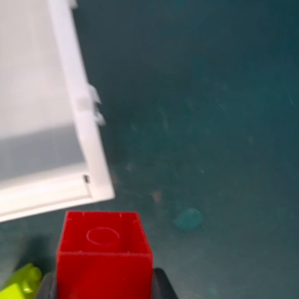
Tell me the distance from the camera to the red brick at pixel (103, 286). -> Close to 8.3 centimeters.
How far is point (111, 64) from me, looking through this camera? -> It's roughly 21.1 centimeters from the lens.
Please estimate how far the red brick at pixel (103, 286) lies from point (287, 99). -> Around 20.0 centimeters.
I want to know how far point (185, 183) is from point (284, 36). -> Close to 12.8 centimeters.
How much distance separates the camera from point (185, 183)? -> The depth is 22.0 centimeters.
